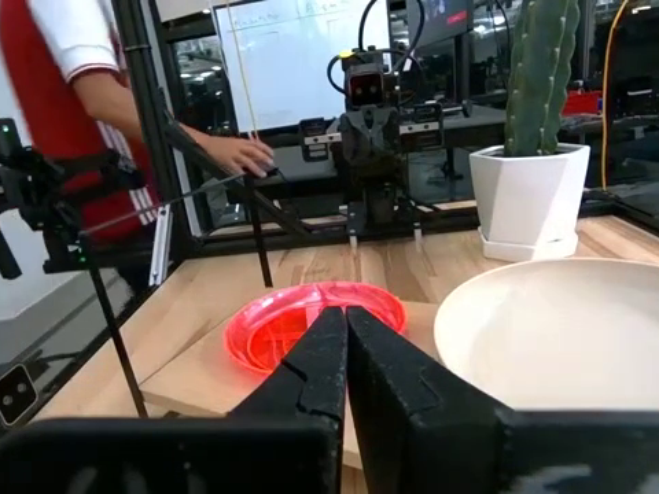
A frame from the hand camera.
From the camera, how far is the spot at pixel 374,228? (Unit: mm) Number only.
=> 770
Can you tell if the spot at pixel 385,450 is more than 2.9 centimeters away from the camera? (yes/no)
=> Yes
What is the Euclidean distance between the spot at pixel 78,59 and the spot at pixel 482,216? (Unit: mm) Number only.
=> 775
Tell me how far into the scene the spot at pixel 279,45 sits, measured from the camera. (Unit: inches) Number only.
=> 112.8
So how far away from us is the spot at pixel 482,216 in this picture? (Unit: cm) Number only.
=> 64.8
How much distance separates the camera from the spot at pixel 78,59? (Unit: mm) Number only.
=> 807
